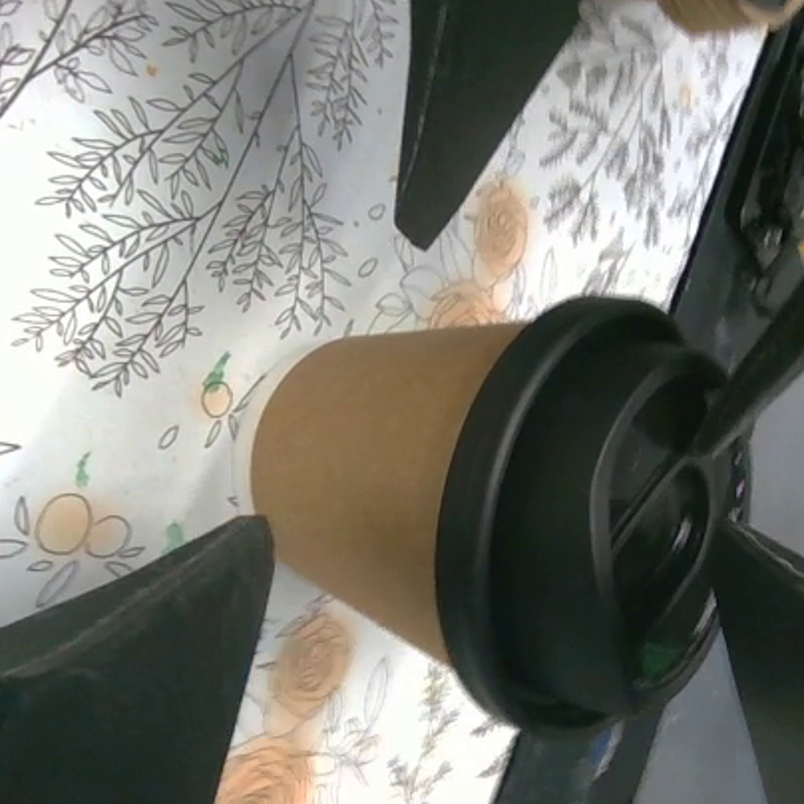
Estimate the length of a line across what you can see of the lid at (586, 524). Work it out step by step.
Physical size ≈ 8.2 cm
Opposite edges: (541, 731), (636, 302)
Size in pixels = √((636 − 541)² + (731 − 302)²) = 439 px
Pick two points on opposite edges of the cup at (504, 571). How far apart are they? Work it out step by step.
Physical size ≈ 7.8 cm
Opposite edges: (465, 328), (531, 729)
Size in pixels = √((531 − 465)² + (729 − 328)²) = 406 px
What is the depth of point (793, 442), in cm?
51.1
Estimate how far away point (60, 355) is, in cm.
15.7
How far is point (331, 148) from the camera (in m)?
0.200
